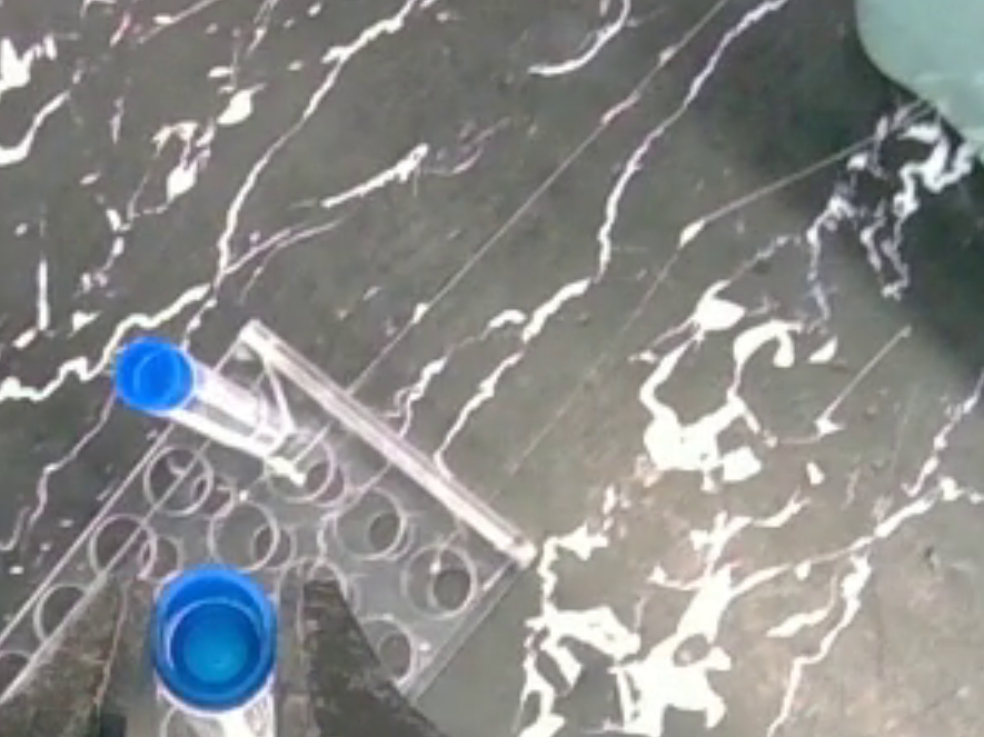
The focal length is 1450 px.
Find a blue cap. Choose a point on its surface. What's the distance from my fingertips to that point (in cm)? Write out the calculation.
Where the fingertips would meet: pixel (216, 610), depth ≈ 14.9 cm
Blue cap: pixel (215, 621), depth ≈ 14.0 cm
Forward = object depth - fingertip depth = 14.0 - 14.9 = -0.9 cm
Right of the fingertips ≈ 0.0 cm
Down from the fingertips ≈ 0.0 cm
Total distance = √(forward² + right² + down²) = √((-0.9)² + 0.0² + 0.0²) = 0.9 cm
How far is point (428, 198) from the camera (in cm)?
34.0
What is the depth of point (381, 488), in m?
0.332
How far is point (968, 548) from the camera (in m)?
0.301
